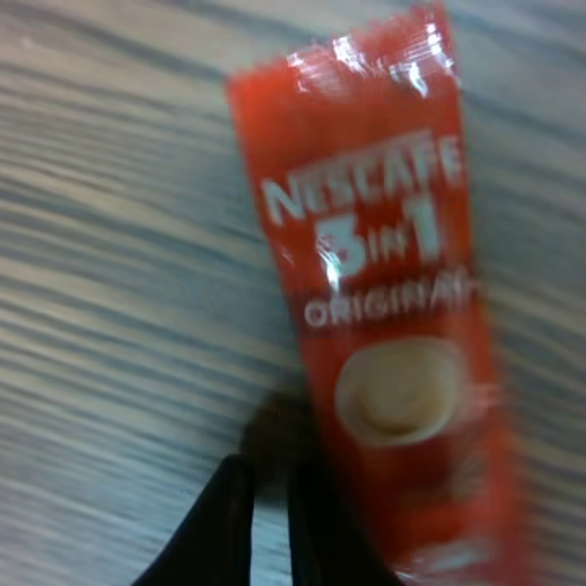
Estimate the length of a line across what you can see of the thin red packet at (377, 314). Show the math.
Real span ~ 3.0 cm
Opposite edges: (298, 330), (479, 294)
Span in the image = sqrt((479 - 298)**2 + (330 - 294)**2) = 185 px
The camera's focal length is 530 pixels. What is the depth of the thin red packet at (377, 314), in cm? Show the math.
Depth = focal length * real span / span in the image = 530 * 3.0 / 185 = 8.6 cm
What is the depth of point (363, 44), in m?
0.082
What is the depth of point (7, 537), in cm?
10.9
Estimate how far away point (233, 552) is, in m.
0.068
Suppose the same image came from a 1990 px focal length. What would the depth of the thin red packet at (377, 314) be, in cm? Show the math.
Depth = focal length * real span / span in the image = 1990 * 3.0 / 185 = 32.3 cm
